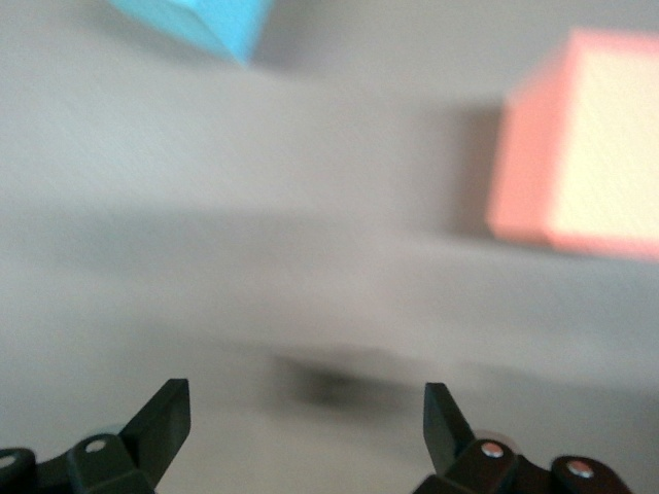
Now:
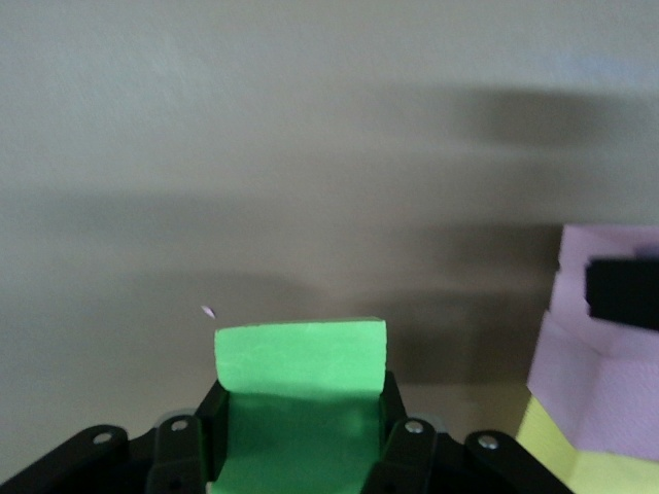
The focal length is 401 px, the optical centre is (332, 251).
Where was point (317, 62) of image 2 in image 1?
[161, 327]
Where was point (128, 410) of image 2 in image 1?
out of view
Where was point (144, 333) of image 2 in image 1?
out of view
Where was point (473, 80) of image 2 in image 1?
[344, 367]
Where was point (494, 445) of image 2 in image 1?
on the gripper
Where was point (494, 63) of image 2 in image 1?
[370, 350]
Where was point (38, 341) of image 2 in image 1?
out of view
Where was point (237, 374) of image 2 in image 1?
moved
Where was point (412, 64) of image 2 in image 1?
[271, 341]
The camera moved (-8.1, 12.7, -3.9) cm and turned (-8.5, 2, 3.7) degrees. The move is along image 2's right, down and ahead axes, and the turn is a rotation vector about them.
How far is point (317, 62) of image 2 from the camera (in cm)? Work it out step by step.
In image 1: (161, 327)
Lens distortion: small
With the camera's turn undone = (161, 327) rotated by (8.5, -2, -3.7) degrees = (151, 279)
Parallax in y = 279 - 62 = 217 px
Pixels from centre = 279 - 251 = 28 px
Depth = (focal length · move down - pixels from centre · move ahead) / parallax = (401 · 12.7 - 28 · (-3.9)) / 217 = (5092.7 - (-109.2)) / 217 = 5201.9 / 217 = 24.0 cm
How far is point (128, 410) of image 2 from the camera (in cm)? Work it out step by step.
In image 1: out of view, so can't triangulate
Depth ≈ 30.7 cm
